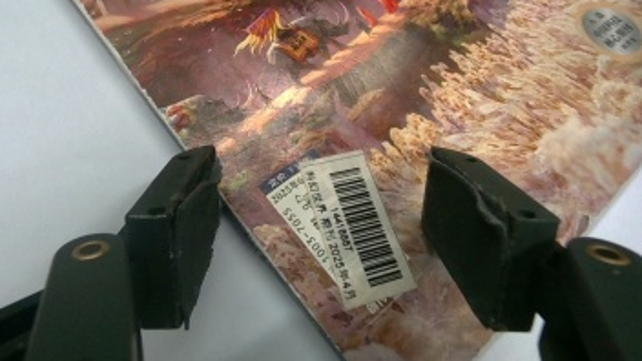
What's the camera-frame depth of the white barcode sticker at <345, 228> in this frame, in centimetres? Close to 11.0 centimetres.
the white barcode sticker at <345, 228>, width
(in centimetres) That'd be about 2.0 centimetres.
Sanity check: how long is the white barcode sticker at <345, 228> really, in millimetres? Around 41 millimetres long.
